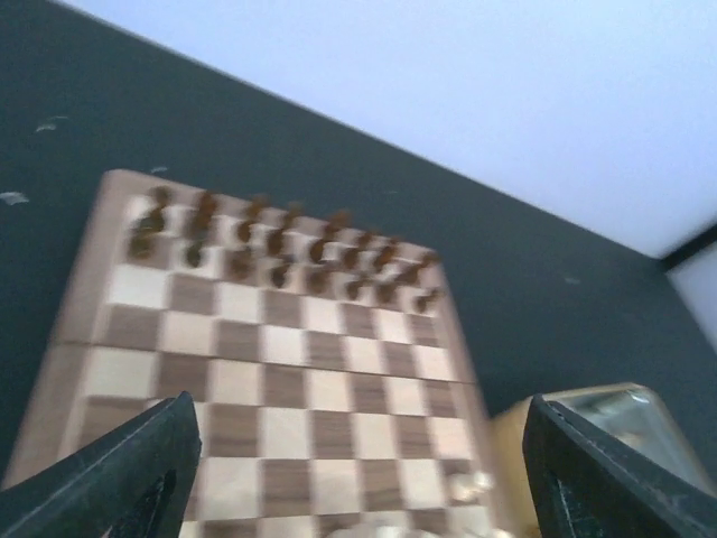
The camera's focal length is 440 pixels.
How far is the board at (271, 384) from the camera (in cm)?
28.3
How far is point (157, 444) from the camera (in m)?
0.077
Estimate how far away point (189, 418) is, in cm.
9.3
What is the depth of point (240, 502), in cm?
22.5
